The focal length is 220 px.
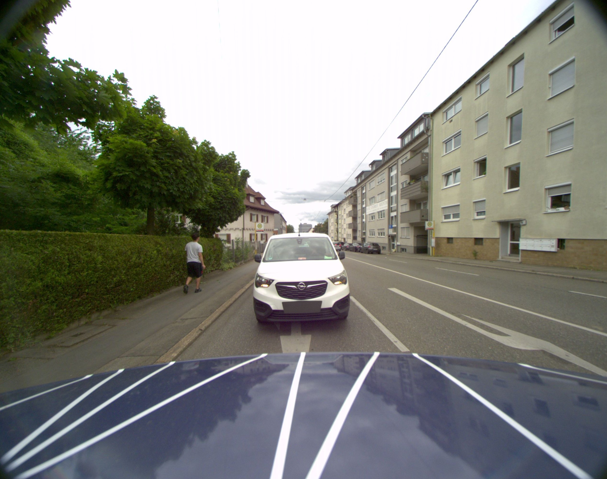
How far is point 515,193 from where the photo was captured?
1295cm

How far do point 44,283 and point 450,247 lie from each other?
22246 millimetres

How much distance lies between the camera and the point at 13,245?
2.98 meters

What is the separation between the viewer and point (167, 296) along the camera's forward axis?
6326 millimetres

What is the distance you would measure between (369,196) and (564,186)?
29.0 m

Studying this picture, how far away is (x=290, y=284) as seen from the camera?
141 inches

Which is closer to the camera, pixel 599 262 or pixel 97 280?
pixel 97 280

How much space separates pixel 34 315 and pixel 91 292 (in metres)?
0.86

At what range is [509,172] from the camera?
13.5m

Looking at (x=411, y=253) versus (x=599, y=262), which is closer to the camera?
(x=599, y=262)

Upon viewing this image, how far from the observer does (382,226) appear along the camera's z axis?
33.1 meters

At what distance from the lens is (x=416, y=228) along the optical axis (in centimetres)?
2414

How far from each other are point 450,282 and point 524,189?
365 inches

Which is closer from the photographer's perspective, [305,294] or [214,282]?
[305,294]

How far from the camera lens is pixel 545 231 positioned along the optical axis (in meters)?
11.4

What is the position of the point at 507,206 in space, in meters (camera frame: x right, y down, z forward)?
(12.54, -2.02, 13.43)

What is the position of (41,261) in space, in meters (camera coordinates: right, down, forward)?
(-3.81, 0.31, 3.17)

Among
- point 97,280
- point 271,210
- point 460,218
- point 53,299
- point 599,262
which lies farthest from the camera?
point 271,210

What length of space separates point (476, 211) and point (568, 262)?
6.37m

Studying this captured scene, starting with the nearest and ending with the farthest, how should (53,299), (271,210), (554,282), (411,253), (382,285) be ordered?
(53,299), (382,285), (554,282), (411,253), (271,210)

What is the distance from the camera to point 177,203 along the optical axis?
5910 millimetres

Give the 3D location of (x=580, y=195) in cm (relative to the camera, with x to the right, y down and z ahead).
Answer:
(1264, -201, 998)

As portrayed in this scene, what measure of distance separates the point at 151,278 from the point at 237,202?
5298 millimetres
